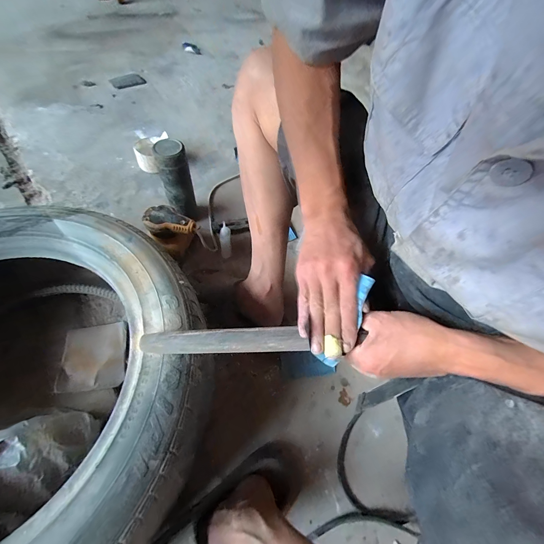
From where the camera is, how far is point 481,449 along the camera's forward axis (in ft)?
0.703

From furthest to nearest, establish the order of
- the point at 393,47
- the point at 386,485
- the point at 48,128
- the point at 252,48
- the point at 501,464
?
1. the point at 252,48
2. the point at 48,128
3. the point at 386,485
4. the point at 501,464
5. the point at 393,47

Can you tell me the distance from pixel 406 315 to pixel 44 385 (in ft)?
2.380

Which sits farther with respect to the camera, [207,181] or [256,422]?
[207,181]

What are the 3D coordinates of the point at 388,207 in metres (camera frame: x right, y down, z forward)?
(0.107, -0.060, 0.254)

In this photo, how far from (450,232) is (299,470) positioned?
48.8 centimetres

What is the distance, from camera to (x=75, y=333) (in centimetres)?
57.4

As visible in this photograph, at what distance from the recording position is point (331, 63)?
29.7cm

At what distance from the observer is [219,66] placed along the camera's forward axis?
1181mm

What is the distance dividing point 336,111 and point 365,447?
0.562 m

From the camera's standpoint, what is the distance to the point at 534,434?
208mm

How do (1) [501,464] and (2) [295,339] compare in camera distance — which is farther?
(2) [295,339]

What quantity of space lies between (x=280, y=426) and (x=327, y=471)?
4.31 inches

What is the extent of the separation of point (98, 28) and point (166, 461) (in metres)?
1.846

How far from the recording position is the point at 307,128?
32.5 centimetres

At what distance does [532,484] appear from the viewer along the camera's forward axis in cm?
18.8

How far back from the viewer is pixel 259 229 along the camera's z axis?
0.512m

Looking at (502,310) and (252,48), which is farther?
(252,48)

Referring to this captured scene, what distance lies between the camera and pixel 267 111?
414 mm

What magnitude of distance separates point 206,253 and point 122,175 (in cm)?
39.4

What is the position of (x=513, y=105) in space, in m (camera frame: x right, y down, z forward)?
(0.118, -0.081, 0.134)

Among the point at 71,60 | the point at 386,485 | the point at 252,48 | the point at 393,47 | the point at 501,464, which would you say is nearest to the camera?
the point at 393,47

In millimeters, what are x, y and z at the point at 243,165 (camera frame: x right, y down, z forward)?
(-48, -178, 460)
